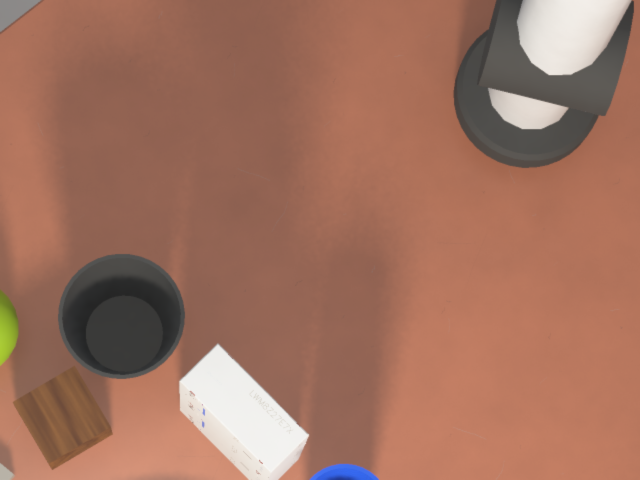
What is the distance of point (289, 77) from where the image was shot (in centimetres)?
206.6

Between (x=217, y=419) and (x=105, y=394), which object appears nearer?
(x=217, y=419)

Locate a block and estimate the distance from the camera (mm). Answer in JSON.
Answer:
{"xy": [63, 417], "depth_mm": 1958}

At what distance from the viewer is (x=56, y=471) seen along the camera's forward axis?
200.4 cm

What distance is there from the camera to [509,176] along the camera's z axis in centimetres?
206.1

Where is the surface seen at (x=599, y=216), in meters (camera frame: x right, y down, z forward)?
(0.215, -0.018, 2.059)

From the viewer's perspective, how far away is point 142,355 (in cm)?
201.8

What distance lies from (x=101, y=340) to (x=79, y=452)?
0.285ft

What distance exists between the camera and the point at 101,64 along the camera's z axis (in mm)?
2060

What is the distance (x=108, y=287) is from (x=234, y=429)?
0.704 feet

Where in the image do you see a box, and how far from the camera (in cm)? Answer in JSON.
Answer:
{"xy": [240, 417], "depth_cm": 183.6}

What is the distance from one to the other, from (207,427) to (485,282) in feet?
0.83

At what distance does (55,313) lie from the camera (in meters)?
2.02

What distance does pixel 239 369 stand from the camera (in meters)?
1.84

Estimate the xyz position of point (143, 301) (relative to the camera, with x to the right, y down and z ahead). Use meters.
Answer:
(-0.134, 0.047, 2.026)

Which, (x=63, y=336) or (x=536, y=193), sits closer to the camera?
(x=63, y=336)

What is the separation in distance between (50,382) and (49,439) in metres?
0.04

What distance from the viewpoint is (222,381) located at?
184.0cm
